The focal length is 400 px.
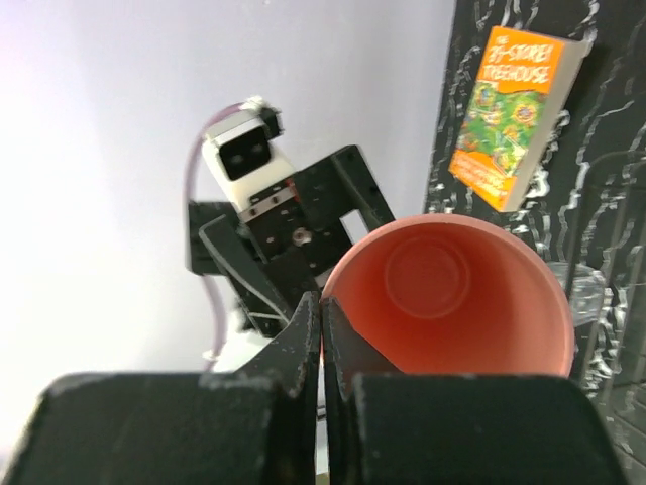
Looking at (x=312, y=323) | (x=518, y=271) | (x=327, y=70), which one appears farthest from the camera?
(x=327, y=70)

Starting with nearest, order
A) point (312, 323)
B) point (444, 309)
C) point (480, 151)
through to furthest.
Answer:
point (312, 323)
point (444, 309)
point (480, 151)

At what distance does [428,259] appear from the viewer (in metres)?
0.186

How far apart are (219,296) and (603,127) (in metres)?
0.634

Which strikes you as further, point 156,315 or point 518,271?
point 156,315

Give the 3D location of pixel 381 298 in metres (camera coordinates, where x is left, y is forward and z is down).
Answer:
(-0.026, 0.188, 0.024)

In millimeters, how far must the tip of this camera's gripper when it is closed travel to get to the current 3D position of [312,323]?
43

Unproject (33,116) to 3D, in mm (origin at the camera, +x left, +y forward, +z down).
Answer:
(405, 540, -180)

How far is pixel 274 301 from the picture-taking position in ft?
0.887

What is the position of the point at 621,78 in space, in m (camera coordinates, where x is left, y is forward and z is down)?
(-0.282, 0.374, -0.161)

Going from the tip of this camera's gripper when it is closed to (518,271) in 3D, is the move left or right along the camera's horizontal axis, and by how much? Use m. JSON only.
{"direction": "right", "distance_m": 0.072}

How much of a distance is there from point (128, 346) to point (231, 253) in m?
0.575

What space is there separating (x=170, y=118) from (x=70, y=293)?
34.2 centimetres

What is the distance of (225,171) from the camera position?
295mm

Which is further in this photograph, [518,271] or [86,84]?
[86,84]

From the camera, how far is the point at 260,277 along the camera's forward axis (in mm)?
280

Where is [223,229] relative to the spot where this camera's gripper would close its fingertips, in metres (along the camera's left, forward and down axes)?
(0.073, 0.138, -0.032)

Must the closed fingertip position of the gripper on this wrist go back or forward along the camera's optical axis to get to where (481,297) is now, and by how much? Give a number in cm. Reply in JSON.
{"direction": "forward", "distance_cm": 2.5}

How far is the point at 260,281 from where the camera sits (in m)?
0.278

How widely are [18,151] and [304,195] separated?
1.601 ft

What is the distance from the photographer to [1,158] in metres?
0.549

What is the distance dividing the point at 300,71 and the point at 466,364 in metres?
0.572

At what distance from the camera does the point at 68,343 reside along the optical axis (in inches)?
27.47

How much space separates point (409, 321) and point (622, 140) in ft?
1.113

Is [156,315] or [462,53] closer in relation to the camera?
[462,53]

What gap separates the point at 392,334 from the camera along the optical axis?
181 millimetres

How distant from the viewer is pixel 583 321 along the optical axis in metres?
0.435
